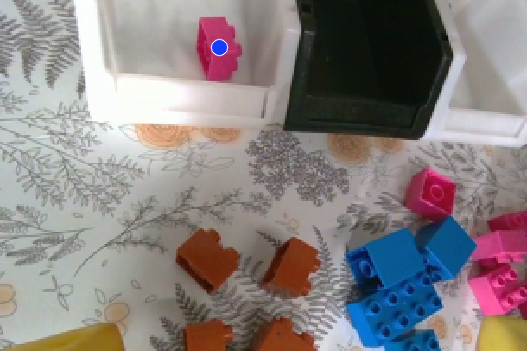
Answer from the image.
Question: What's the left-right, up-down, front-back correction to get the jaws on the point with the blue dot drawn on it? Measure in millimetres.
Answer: left: 54; up: 63; forward: 205

